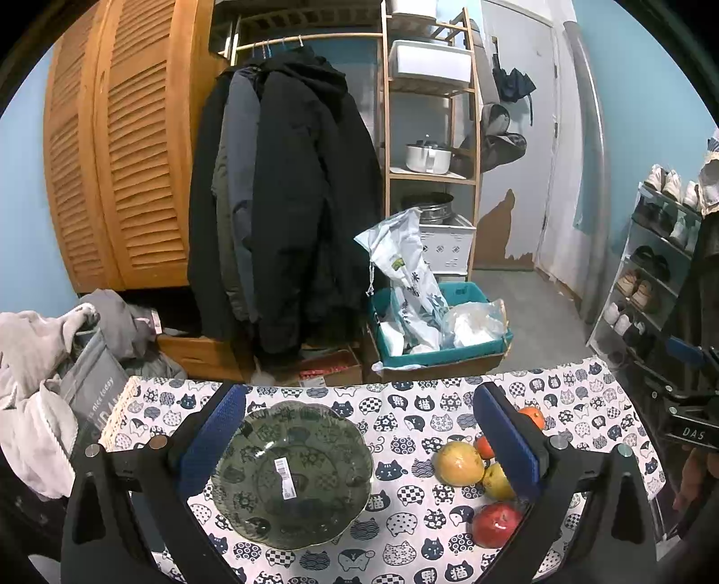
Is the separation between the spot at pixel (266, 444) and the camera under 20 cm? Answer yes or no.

No.

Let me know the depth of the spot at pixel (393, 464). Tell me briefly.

35.9 cm from the camera.

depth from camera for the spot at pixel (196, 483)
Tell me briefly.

It's roughly 6.5 cm from the lens.

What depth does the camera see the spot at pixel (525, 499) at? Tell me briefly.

Looks like 5.6 cm.

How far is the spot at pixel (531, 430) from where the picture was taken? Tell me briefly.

Maybe 6.9 cm.

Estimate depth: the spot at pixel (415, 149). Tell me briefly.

Maybe 75.1 cm.

